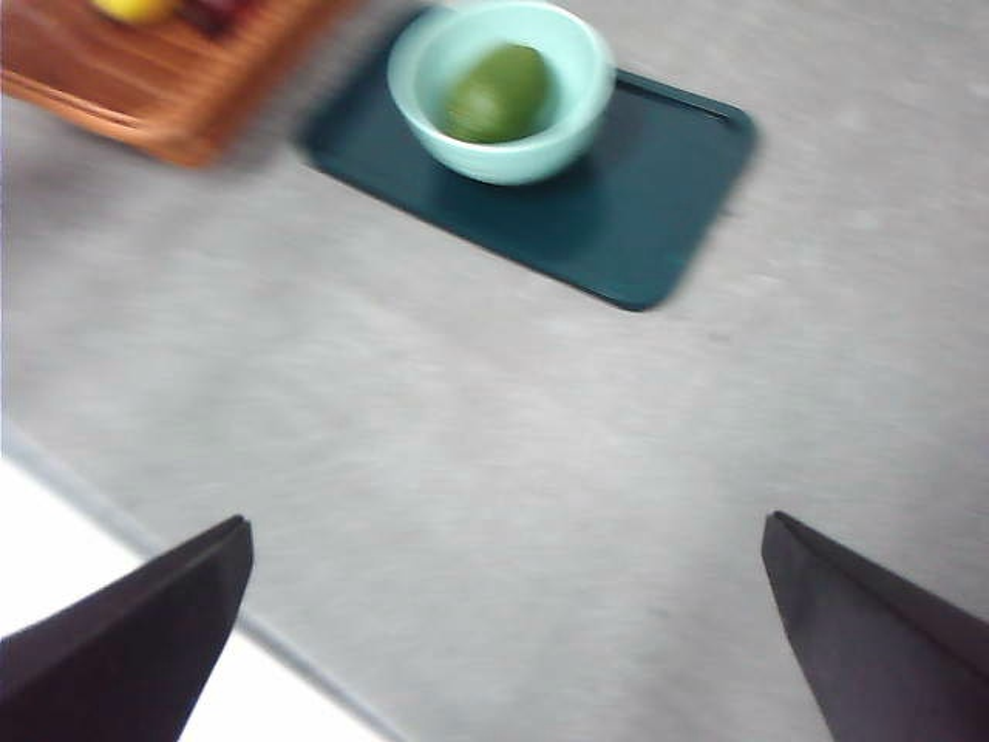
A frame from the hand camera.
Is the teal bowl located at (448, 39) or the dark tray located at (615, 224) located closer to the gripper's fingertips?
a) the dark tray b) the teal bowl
a
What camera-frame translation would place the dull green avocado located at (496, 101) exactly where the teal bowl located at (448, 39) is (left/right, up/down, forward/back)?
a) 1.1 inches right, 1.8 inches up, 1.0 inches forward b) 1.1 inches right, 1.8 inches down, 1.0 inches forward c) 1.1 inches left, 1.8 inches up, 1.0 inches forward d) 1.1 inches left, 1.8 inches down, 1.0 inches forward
c
